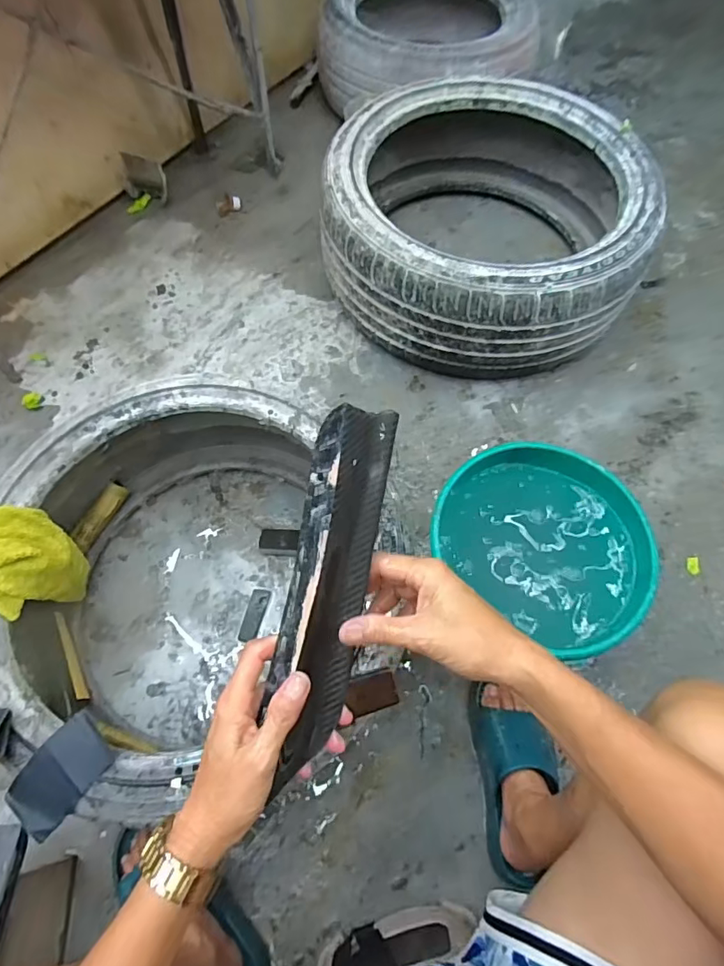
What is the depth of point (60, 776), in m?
0.538
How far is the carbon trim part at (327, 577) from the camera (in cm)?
36.1
